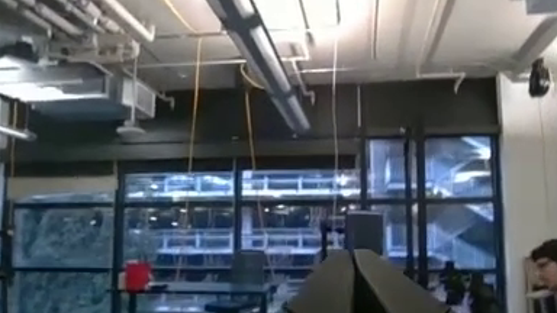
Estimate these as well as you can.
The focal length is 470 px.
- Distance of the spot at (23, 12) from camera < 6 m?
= yep
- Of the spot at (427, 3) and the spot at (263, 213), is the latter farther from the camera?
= yep
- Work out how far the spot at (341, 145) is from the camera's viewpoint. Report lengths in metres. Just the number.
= 4.76
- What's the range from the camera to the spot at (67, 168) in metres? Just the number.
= 5.25
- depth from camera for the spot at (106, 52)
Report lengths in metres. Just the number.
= 4.19
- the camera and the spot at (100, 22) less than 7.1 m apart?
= yep
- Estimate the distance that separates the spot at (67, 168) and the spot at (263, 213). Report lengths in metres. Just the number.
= 2.23
